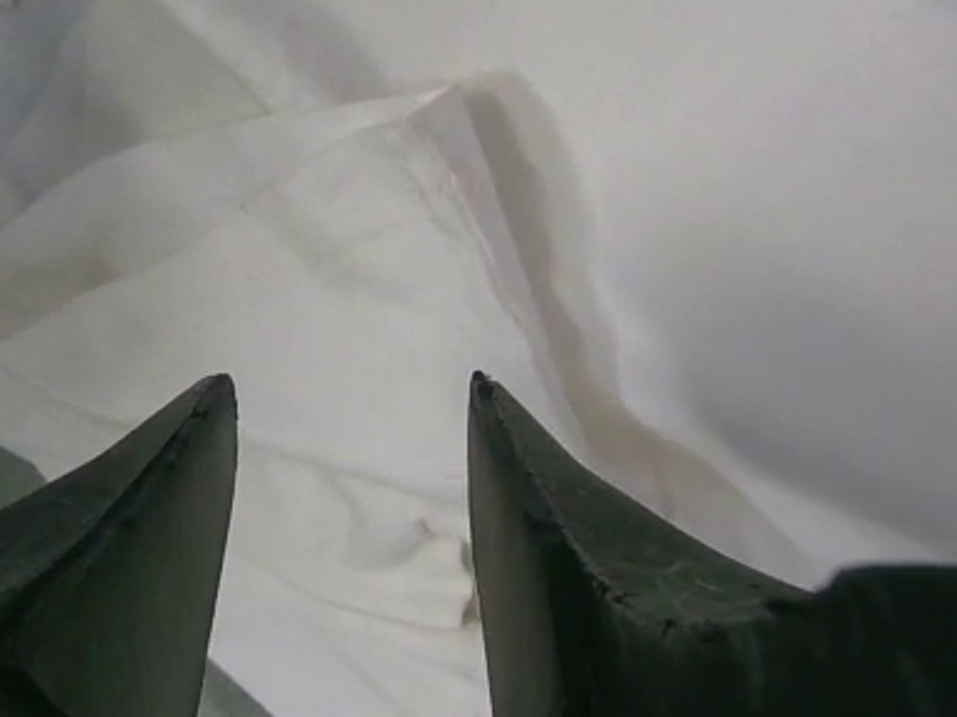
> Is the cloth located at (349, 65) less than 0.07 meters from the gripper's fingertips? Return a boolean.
False
